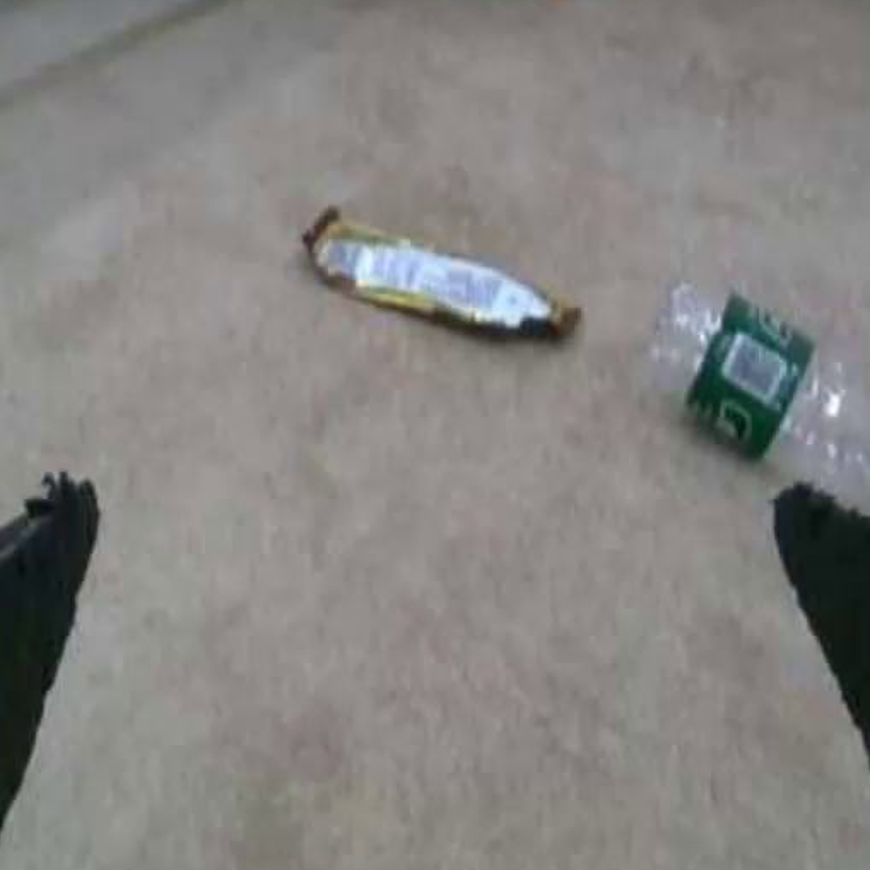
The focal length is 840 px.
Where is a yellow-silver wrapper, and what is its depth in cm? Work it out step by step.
Location: (400, 276)
Opposite edges: (303, 237), (565, 336)
Apparent size = sqrt((565 - 303)^2 + (336 - 237)^2) = 280 px
Physical size ≈ 20.6 cm
Depth = focal length * physical size / apparent size = 840 * 20.6 / 280 = 61.8 cm
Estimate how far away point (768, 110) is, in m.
0.839
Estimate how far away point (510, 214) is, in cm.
69.4
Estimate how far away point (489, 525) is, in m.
0.479
